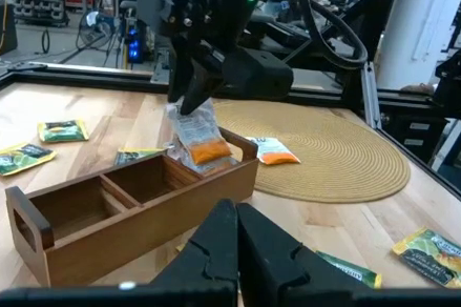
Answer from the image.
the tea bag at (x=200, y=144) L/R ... left
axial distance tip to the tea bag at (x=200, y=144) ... 25.7 centimeters
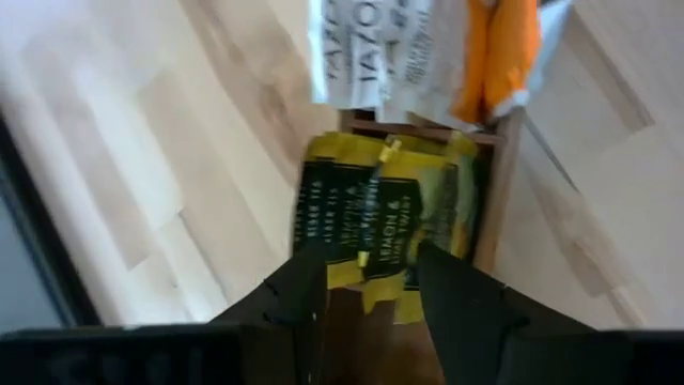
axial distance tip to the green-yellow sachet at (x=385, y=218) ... 2.2 centimeters
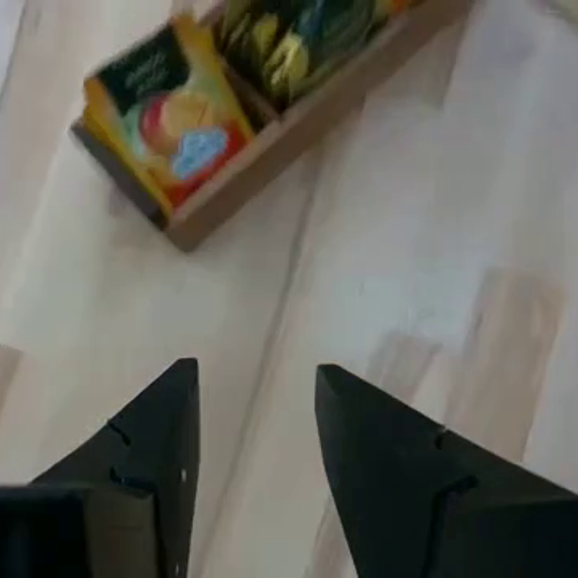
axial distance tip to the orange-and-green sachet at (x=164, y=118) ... 16.7 centimeters
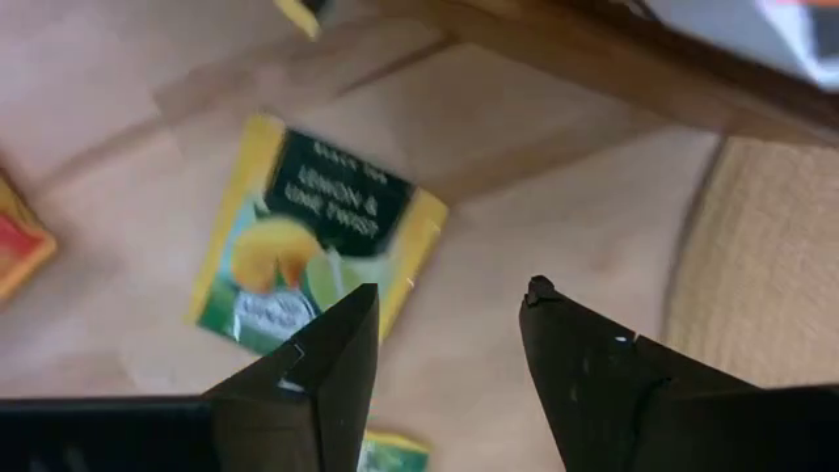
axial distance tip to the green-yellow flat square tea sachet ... 3.0 centimeters
